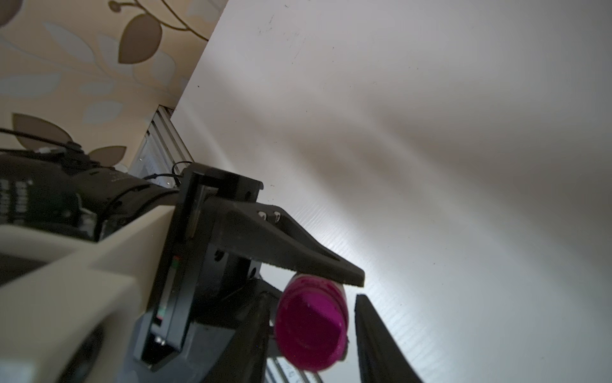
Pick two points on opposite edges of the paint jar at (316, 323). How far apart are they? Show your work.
Actual size ≈ 3.1 cm
Opposite edges: (276, 317), (347, 329)
Size in the image = √((347 − 276)² + (329 − 317)²) = 72 px
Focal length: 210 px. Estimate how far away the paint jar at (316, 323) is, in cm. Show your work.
Distance = focal length × actual size / size in the image = 210 × 3.1 / 72 = 9.0 cm
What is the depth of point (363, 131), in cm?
25.9
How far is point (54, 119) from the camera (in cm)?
43.9
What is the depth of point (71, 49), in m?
0.387
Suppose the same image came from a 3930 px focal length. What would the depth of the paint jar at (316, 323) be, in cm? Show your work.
Distance = focal length × actual size / size in the image = 3930 × 3.1 / 72 = 169.2 cm
